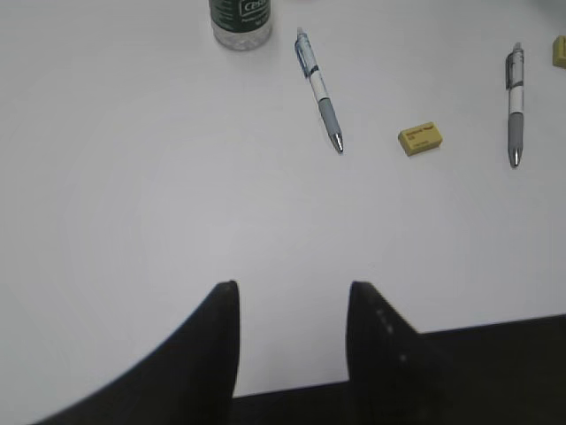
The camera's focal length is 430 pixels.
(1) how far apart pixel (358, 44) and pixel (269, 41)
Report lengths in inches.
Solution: Roughly 3.6in.
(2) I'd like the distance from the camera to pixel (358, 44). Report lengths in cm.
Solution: About 44.4cm from the camera.
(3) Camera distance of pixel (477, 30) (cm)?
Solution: Pixel (477, 30) sits about 46.0cm away.
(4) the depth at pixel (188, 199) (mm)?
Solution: It's roughly 360mm from the lens.
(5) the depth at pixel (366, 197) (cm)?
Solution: Depth: 36.9cm.
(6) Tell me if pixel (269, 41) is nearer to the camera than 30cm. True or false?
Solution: False.
